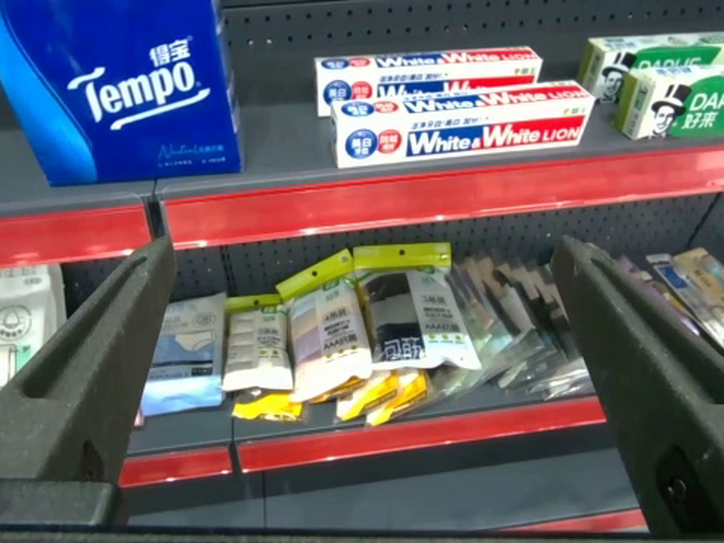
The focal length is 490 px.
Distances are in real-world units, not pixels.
How far off is pixel [486, 347] from pixel [148, 217]?
=> Approximately 50.2 centimeters
What distance separates pixel [148, 217] from the camera?
=> Approximately 38.0 centimeters
Relative to the camera, is pixel [275, 299] nearer than pixel [187, 27]? Answer yes or no.
=> No
Say the depth of pixel [555, 26].
=> Approximately 63.8 centimeters
How far away from the viewer does pixel [489, 36] sit?
=> Approximately 62.6 centimeters
depth from camera for pixel [506, 361]
=> Approximately 71.3 centimeters
If I drew a straight line from pixel [275, 299] to pixel [489, 36], how long would it be?
=> Approximately 49.5 centimeters
